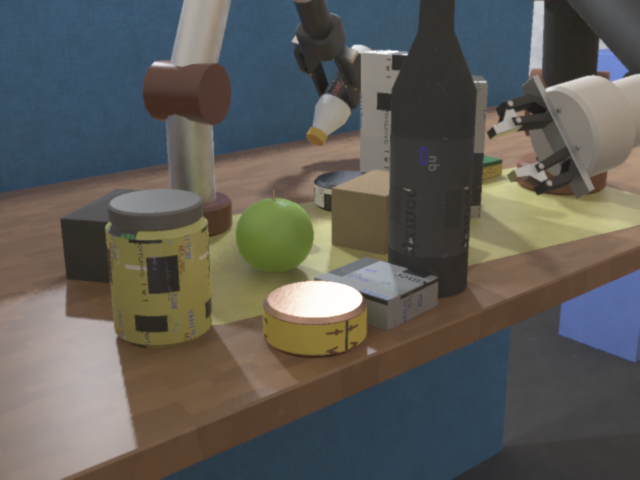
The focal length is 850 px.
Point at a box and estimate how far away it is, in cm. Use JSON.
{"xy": [387, 290], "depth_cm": 72.5}
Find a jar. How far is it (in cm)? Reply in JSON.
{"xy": [159, 267], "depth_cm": 65.6}
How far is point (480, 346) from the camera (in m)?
1.995
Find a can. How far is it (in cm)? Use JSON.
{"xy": [314, 319], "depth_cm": 65.4}
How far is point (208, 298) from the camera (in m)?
0.698
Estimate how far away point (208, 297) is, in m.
0.698
